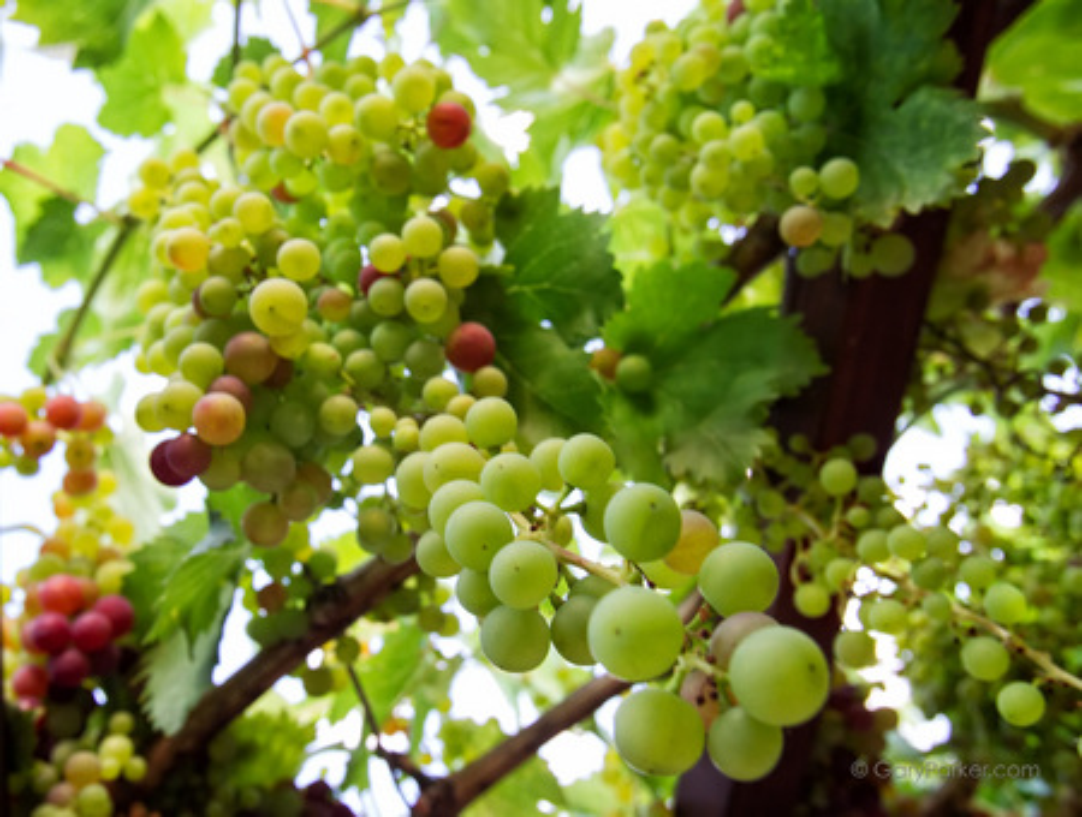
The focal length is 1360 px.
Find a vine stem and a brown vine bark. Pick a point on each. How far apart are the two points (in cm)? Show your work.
Vine stem: at (87, 303), depth ≈ 54.6 cm
Brown vine bark: at (275, 664), depth ≈ 44.5 cm
Difference in the image plane ≈ 15.8 cm
Depth difference = 54.6 − 44.5 = 10.1 cm
Straight-line distance = √(difference in the image plane² + depth difference²) = √(15.8² + 10.1²) = 18.8 cm
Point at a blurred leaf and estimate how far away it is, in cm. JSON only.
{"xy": [143, 78], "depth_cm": 53.5}
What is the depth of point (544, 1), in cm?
51.0
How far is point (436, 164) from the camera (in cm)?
40.5
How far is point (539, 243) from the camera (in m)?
0.421
